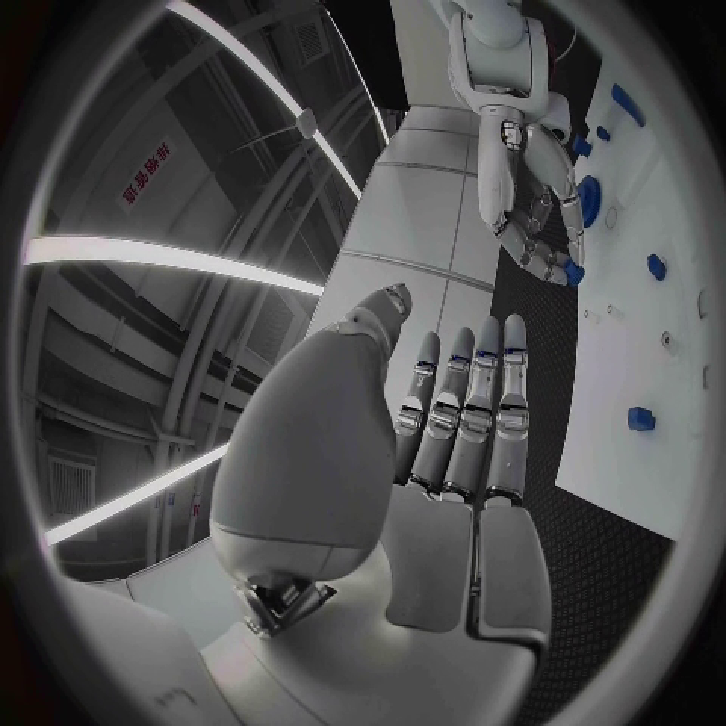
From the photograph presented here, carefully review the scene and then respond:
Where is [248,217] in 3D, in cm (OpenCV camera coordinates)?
(-125.8, -127.9, 175.9)

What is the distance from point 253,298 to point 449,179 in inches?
95.73

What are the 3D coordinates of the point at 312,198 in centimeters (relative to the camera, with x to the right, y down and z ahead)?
(-68.5, -171.1, 223.1)

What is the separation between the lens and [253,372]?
103.26 inches

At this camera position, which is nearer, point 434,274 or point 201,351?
point 434,274

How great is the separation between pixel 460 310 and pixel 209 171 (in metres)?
2.560

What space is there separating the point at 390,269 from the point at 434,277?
310 mm

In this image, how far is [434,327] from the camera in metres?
1.199

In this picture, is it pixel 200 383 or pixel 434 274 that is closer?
pixel 434 274

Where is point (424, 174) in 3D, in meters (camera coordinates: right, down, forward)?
(0.530, -1.389, 1.499)

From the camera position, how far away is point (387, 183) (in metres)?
1.584

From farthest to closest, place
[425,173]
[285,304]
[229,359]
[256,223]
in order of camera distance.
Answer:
[285,304], [229,359], [256,223], [425,173]

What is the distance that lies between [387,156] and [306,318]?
221.2cm

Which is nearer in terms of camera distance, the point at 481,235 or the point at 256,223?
the point at 481,235

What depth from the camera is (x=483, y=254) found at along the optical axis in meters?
1.208

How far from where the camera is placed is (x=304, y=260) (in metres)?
2.946

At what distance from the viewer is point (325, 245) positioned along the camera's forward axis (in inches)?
130.90

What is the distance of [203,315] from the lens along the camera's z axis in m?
1.555

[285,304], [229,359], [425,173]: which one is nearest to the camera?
[425,173]

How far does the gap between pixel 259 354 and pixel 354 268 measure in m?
1.893

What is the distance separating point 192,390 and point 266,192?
6.301 ft

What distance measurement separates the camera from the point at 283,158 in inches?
87.41

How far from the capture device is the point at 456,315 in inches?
46.41
